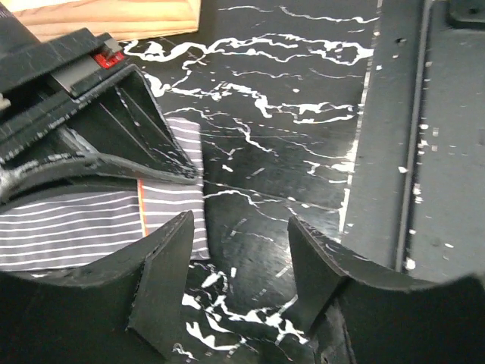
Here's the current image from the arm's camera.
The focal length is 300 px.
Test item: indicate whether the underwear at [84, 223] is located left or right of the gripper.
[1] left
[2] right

1

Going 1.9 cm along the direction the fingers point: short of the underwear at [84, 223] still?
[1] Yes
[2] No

1

